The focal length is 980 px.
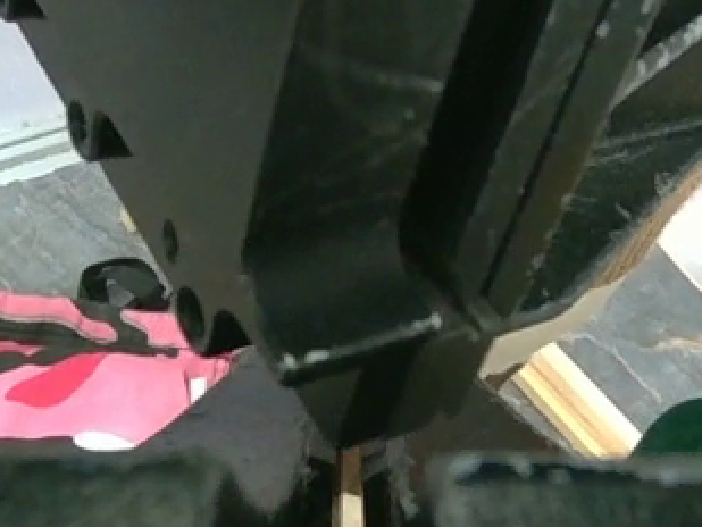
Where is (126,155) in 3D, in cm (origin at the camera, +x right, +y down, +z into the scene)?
(-1.7, -0.8, 7.5)

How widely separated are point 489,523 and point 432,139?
38 millimetres

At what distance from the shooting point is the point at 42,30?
0.273 feet

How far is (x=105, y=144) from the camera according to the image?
0.078m

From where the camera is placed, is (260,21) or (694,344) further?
(694,344)

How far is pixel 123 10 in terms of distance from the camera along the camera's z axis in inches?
2.64

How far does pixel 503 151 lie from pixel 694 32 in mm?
37

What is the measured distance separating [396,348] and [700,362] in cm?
59.7

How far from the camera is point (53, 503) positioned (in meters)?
0.034

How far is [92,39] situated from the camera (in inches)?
2.90

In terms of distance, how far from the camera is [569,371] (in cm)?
55.8

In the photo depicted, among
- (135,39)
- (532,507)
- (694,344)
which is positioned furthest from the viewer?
(694,344)

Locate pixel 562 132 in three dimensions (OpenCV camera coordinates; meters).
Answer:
(0.014, -0.009, 0.065)

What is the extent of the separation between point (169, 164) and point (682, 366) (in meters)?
0.591

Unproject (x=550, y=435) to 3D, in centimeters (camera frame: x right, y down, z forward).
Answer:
(11.4, 9.6, 57.0)

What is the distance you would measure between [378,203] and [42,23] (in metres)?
0.038

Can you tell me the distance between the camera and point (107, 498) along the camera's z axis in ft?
0.113

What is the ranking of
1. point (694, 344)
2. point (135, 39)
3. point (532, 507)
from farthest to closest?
point (694, 344), point (135, 39), point (532, 507)

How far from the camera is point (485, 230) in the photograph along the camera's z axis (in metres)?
0.068

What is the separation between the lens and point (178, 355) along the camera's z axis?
522 mm

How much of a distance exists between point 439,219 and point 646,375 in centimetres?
57.0

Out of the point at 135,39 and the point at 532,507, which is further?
the point at 135,39
